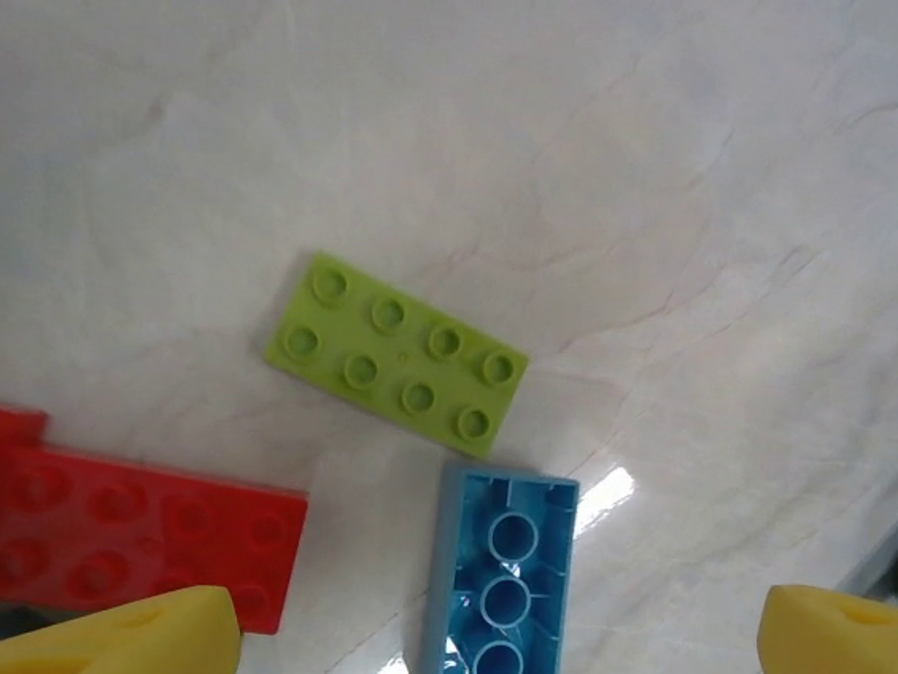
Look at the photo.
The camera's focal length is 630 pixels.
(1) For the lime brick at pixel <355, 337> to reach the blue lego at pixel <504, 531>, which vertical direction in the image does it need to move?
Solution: down
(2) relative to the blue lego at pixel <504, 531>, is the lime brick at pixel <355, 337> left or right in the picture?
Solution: left
